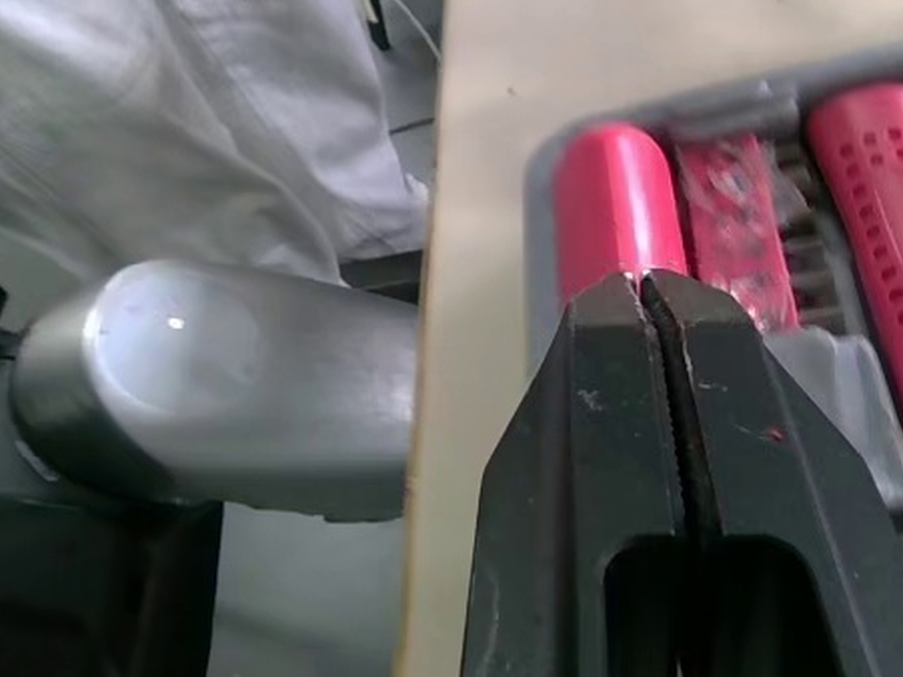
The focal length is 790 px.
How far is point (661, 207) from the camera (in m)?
0.145
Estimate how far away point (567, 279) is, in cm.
14.4
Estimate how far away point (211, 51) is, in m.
0.671
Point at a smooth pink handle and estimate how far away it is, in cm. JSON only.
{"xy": [611, 203], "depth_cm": 14.3}
